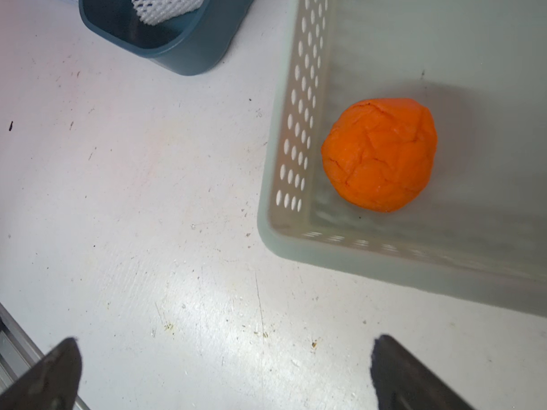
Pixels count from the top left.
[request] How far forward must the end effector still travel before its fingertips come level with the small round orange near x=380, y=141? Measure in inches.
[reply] 4.0 in
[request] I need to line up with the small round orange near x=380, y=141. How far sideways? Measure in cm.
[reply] 8.5 cm right
